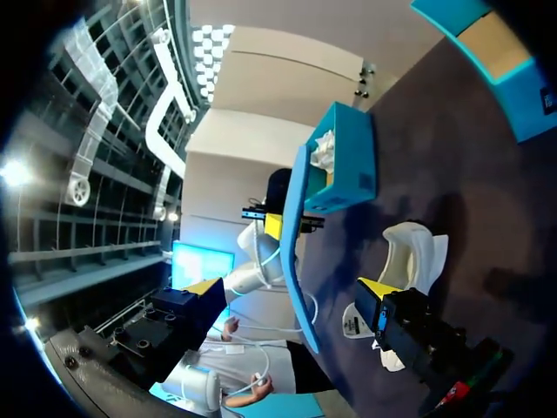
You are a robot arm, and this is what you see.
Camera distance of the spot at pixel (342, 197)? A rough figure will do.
0.52 meters.
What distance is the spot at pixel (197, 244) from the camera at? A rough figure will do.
1.88 meters.
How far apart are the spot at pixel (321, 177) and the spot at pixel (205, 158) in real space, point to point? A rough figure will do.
1.32 meters.
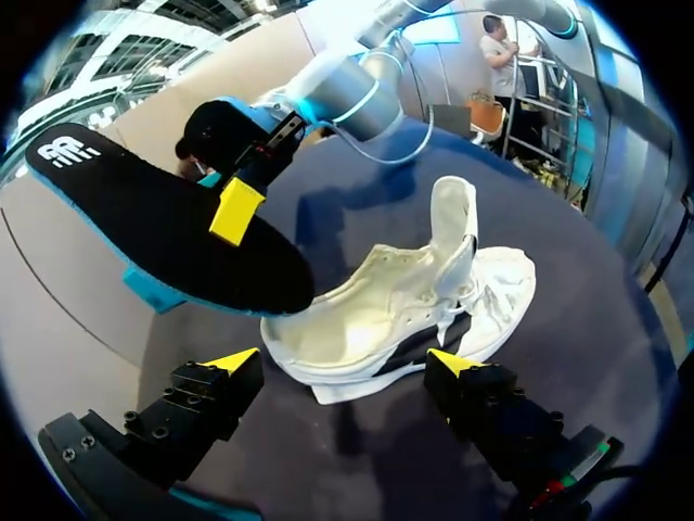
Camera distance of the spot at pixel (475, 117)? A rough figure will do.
1.24 meters.
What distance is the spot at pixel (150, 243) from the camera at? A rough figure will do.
0.08 meters.
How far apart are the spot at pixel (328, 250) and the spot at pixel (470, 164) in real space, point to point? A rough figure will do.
0.39 meters.
